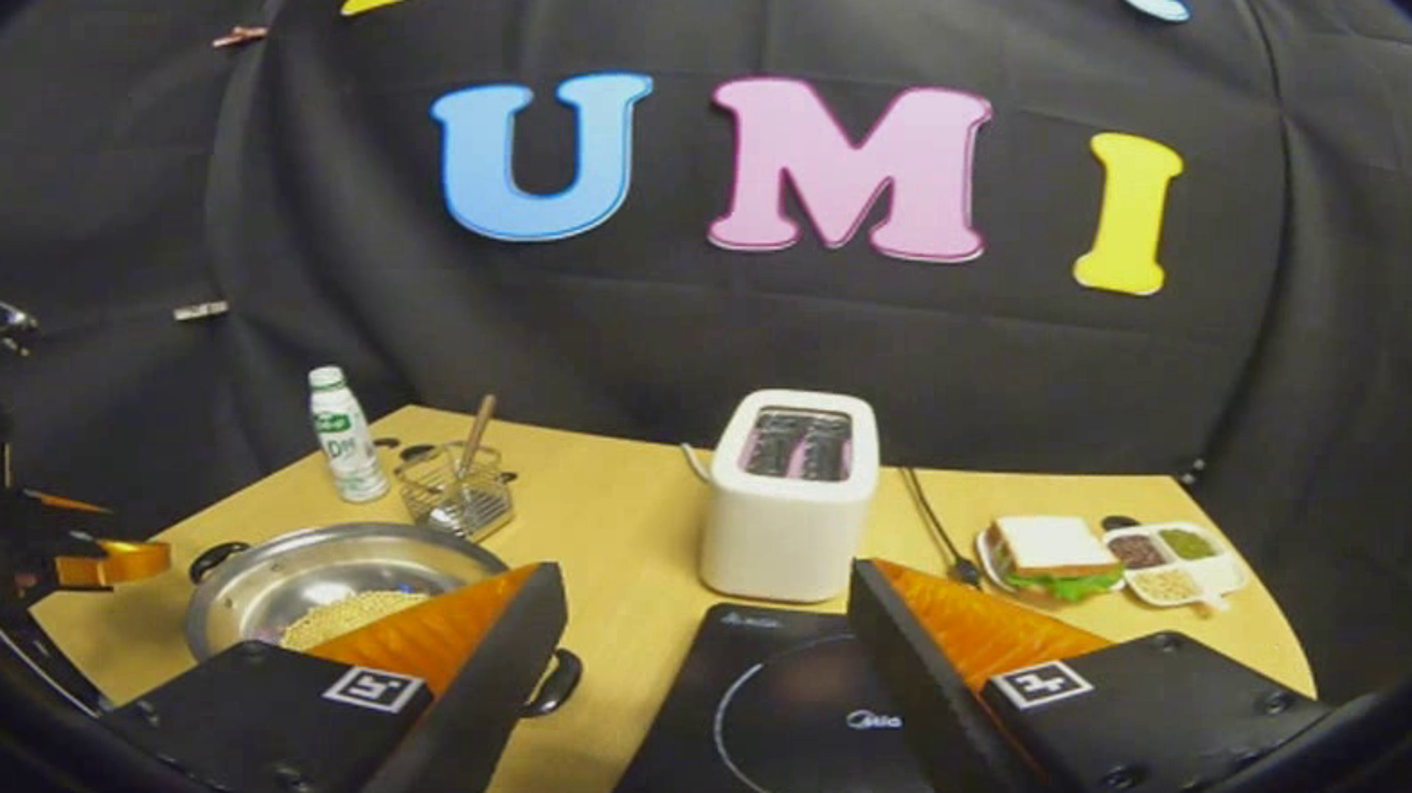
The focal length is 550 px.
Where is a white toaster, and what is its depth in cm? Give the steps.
Pixel: (795, 461)
Edges: (711, 488), (870, 503)
Size in pixels = √((870 − 711)² + (503 − 488)²) = 160 px
Physical size ≈ 11.0 cm
Depth = focal length × physical size / size in pixels = 550 × 11.0 / 160 = 37.8 cm
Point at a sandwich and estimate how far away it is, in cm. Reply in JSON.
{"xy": [1051, 560], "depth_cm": 37.4}
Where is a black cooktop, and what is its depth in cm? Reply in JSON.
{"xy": [770, 779], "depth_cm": 20.6}
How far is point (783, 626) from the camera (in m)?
0.344
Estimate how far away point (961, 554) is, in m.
0.465
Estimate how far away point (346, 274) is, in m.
0.760
